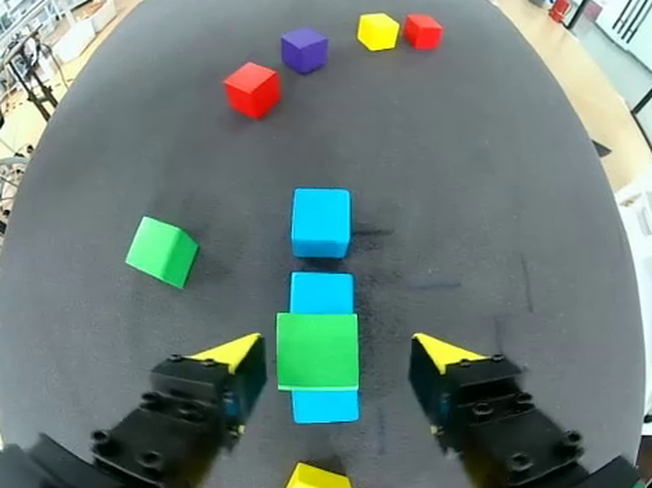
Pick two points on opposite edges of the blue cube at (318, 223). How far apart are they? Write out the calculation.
Actual size ≈ 3.0 cm
Opposite edges: (292, 223), (351, 223)
Size in pixels = 351 − 292 = 59 px
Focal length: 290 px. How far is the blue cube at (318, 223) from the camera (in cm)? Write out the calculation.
Depth = focal length × actual size ÷ size in pixels = 290 × 3.0 ÷ 59 = 14.7 cm
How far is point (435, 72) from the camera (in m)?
0.255
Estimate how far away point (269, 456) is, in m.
0.127
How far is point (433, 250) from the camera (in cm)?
18.4
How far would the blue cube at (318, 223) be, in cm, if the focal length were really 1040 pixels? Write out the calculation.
Depth = focal length × actual size ÷ size in pixels = 1040 × 3.0 ÷ 59 = 52.9 cm
